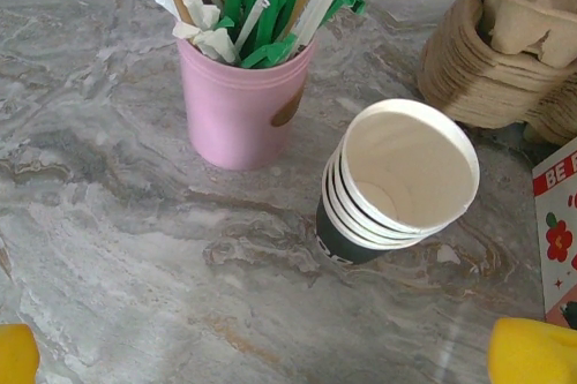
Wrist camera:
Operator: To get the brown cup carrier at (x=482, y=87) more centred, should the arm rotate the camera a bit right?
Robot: yes
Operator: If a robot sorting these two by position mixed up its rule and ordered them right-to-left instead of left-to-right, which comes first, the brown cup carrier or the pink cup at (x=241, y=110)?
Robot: the brown cup carrier
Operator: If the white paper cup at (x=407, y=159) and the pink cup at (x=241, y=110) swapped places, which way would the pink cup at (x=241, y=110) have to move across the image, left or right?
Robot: right
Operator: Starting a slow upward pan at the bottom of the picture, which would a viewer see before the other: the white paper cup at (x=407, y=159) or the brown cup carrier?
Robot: the white paper cup
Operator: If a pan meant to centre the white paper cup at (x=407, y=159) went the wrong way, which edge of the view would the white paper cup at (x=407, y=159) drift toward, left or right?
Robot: right
